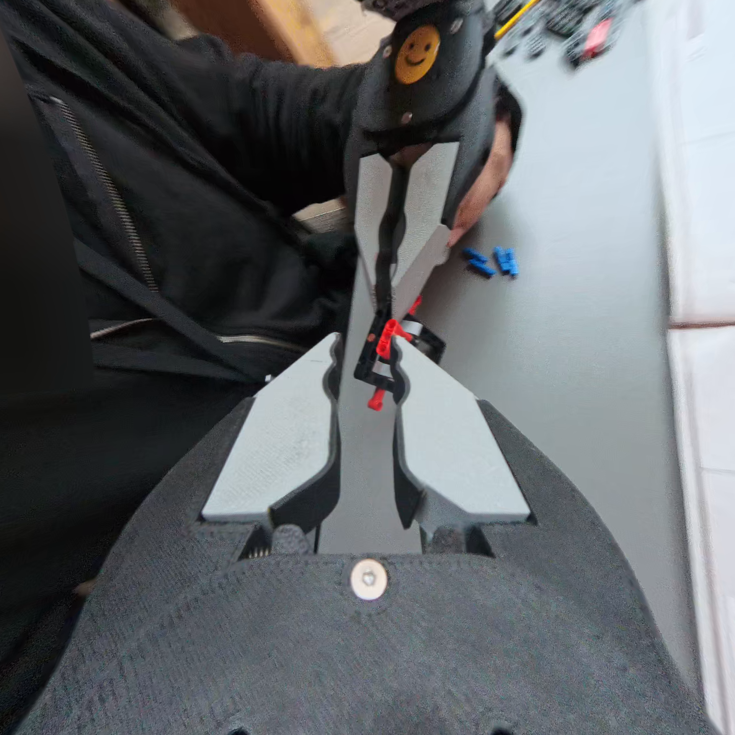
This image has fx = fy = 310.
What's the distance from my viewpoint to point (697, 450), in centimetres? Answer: Somewhere near 17.5 centimetres.
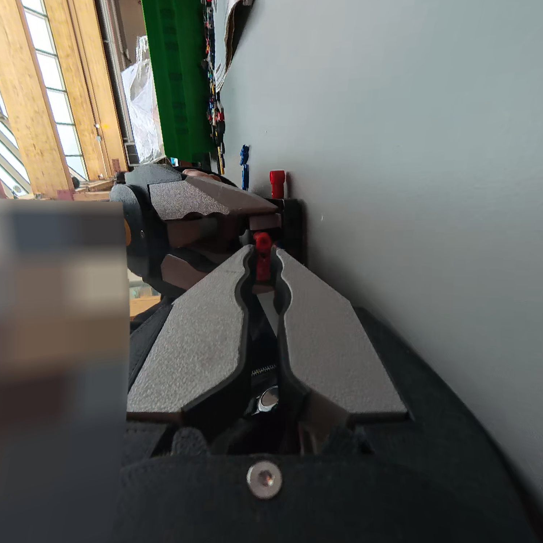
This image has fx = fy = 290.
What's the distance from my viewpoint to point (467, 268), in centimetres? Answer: Somewhere near 6.3 centimetres.
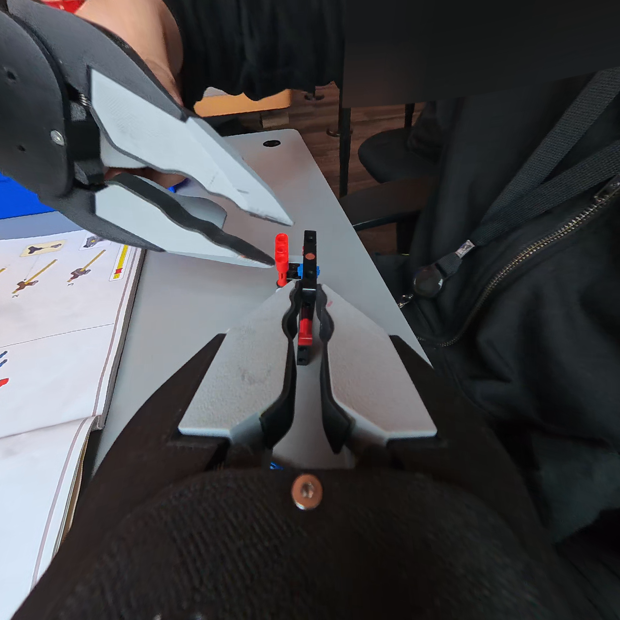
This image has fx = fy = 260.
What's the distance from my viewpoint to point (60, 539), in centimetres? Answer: Somewhere near 13.7 centimetres.
